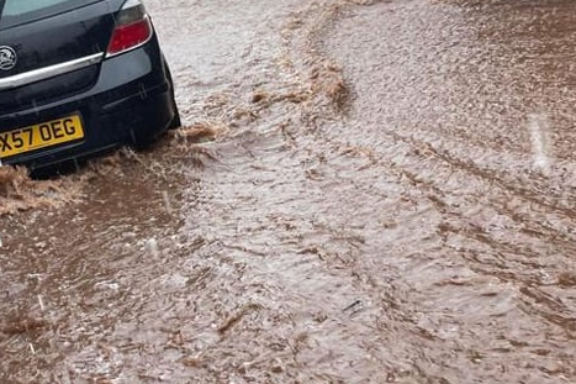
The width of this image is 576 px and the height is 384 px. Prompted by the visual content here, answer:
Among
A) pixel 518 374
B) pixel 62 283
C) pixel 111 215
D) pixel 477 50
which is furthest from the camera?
pixel 477 50

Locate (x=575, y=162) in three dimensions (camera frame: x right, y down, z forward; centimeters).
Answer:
(147, -15, 471)

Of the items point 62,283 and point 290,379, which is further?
point 62,283

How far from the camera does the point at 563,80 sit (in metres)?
6.25

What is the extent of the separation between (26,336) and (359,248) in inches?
61.4

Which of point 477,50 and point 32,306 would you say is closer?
point 32,306

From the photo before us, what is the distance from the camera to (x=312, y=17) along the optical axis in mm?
11530

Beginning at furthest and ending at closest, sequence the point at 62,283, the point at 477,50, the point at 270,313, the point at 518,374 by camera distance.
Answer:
the point at 477,50 → the point at 62,283 → the point at 270,313 → the point at 518,374

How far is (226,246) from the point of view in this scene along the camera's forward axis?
4.57 metres

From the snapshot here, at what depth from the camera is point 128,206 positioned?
17.9ft

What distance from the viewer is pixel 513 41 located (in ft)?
25.2

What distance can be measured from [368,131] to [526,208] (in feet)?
6.38

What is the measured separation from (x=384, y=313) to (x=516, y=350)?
0.59 metres

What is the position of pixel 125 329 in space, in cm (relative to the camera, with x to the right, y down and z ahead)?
(-70, 59, 386)

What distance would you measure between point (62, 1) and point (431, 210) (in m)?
2.82

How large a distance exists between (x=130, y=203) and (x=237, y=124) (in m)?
1.64

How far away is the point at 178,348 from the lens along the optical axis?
11.8 feet

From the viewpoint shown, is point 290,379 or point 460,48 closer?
point 290,379

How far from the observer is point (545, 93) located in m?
6.04

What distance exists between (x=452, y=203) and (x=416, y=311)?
3.68 ft

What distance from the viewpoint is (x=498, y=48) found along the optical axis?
756 centimetres

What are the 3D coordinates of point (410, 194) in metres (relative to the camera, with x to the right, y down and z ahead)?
(0.63, 0.01, 4.74)

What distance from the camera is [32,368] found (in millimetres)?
3674
